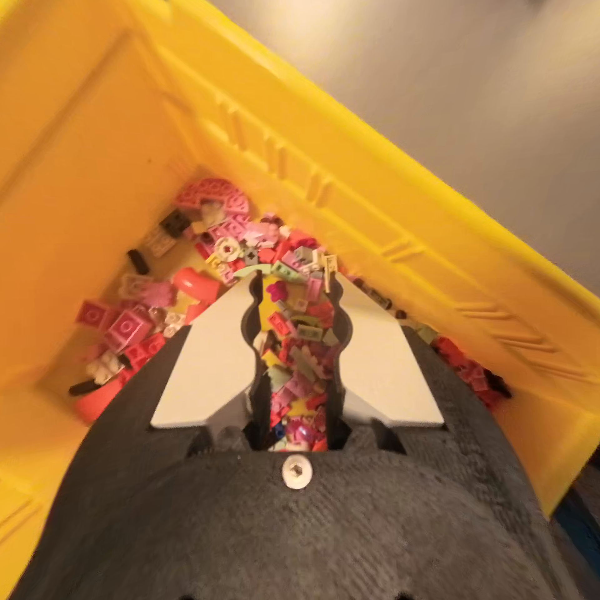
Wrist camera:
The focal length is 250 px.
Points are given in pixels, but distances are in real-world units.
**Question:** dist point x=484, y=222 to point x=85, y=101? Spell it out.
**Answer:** One hundred fifty-two millimetres.

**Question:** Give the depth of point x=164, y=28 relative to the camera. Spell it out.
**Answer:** Eighty-six millimetres.

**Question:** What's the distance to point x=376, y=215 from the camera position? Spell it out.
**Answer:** One hundred two millimetres.

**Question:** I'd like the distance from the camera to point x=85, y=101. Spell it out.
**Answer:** Ninety-nine millimetres.

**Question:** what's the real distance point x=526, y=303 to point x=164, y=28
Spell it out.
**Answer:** One hundred sixty-one millimetres.

